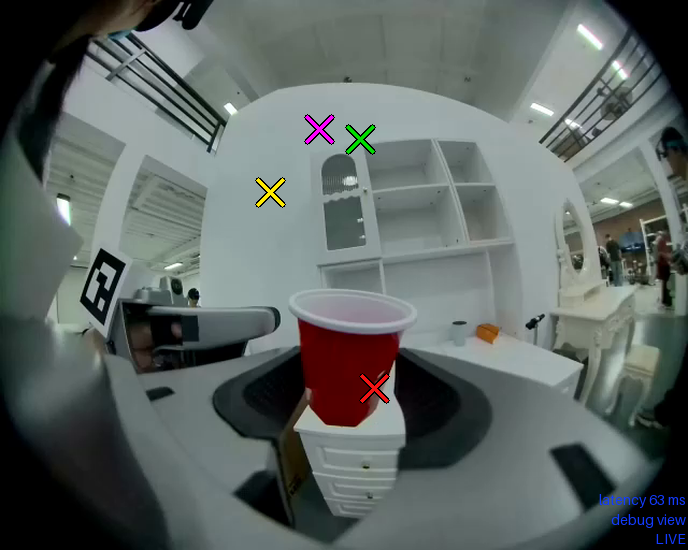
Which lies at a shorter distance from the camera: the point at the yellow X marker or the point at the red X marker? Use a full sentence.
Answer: Measured from the camera, the closer of the point at the yellow X marker and the point at the red X marker is the point at the red X marker.
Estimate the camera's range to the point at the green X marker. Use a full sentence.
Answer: The camera sees the point at the green X marker at a depth of 103.3 cm.
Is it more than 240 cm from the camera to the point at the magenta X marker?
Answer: No
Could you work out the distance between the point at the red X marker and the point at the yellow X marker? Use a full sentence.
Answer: As the crow flies, the point at the red X marker to the point at the yellow X marker is 141.6 cm.
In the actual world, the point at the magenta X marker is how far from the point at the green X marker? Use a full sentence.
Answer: A string stretched from the point at the magenta X marker to the point at the green X marker would measure 40.4 cm.
